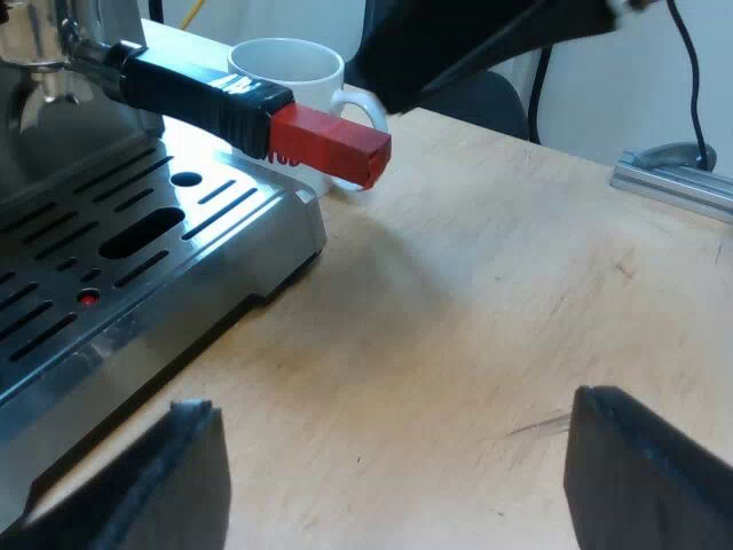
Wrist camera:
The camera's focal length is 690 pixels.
Can you tell if the spot at pixel (659, 398) is more than 30cm away from the camera? (yes/no)
yes
How far from the camera would you say the espresso machine at (69, 344) is? Report lengths in cm. Just the number.
30.7
Between the espresso machine at (69, 344) and the spot at pixel (585, 140), how far is it? Report lengths in cm. Just the number.
113.0
Using depth, how far is the metal rail at (676, 185) from the spot at pixel (659, 398)? Report lengths in cm. Just the number.
23.8
Which is farther away in this picture, the spot at pixel (103, 505) or the spot at pixel (580, 219)?
spot at pixel (580, 219)
What's nearer the camera in this picture, the metal rail at (676, 185) or the spot at pixel (467, 264)?
spot at pixel (467, 264)
Is the spot at pixel (585, 140) nearer the camera than the spot at pixel (317, 67), or is it the reverse?
spot at pixel (317, 67)
